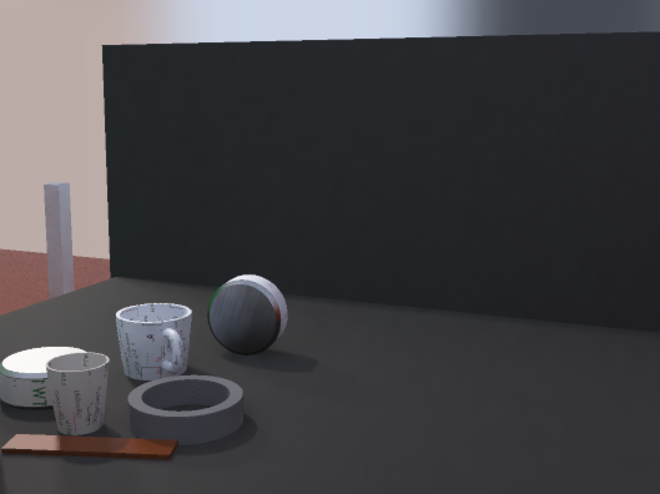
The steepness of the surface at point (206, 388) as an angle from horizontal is 90°.
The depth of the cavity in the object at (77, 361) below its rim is 5.0 cm.
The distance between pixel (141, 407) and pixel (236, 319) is 21.7 cm.
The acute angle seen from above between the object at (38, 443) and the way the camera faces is 87°.
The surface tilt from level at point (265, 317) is 90°.
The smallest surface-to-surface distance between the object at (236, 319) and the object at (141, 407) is 13.1 cm.
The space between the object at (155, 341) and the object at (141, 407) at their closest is 2.5 cm.
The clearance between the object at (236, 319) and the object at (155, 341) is 3.7 cm.
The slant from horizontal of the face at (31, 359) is 0°.
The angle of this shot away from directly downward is 80°.
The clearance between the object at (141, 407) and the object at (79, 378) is 1.9 cm.
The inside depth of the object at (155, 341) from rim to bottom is 5.8 cm.
